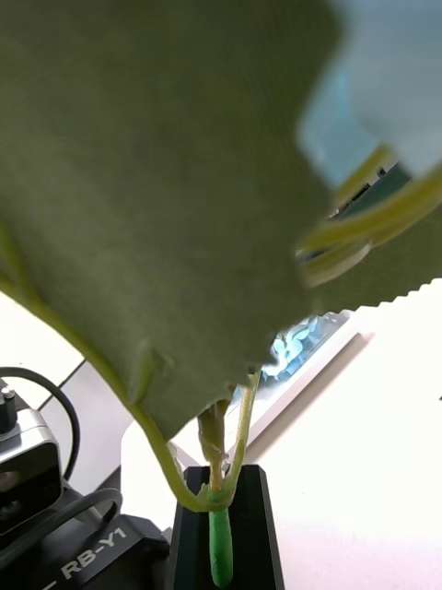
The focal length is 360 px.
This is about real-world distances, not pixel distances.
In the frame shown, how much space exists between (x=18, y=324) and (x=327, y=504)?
171.7cm

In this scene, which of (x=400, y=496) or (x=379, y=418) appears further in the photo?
(x=379, y=418)

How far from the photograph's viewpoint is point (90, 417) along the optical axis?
7.771 ft

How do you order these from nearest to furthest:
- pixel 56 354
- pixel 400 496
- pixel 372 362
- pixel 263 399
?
1. pixel 400 496
2. pixel 372 362
3. pixel 263 399
4. pixel 56 354

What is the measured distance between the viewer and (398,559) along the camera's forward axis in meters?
0.318

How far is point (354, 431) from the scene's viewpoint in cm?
44.9

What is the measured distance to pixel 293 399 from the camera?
57.5 cm

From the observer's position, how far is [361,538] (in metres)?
0.352

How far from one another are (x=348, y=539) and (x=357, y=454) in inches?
3.67

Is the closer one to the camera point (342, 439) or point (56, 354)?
point (342, 439)

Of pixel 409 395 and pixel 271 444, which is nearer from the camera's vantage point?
pixel 409 395

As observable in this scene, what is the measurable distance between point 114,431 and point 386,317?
228.7 centimetres

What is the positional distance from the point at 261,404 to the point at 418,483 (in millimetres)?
286

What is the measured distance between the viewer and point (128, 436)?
92.5cm

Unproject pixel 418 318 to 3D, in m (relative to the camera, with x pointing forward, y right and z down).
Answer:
(0.513, 0.288, 0.032)

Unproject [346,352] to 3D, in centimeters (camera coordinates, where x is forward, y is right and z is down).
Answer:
(56.9, 20.5, 8.9)

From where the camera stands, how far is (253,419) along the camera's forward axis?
54.3cm

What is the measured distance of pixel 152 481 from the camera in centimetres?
69.2

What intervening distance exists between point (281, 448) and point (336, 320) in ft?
0.765

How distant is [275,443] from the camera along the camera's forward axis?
532mm

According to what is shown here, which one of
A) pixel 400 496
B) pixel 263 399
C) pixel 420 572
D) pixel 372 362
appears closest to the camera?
pixel 420 572

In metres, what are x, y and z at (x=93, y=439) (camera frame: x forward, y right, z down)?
(2.414, -0.823, 0.959)

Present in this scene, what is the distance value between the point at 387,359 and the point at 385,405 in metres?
0.076
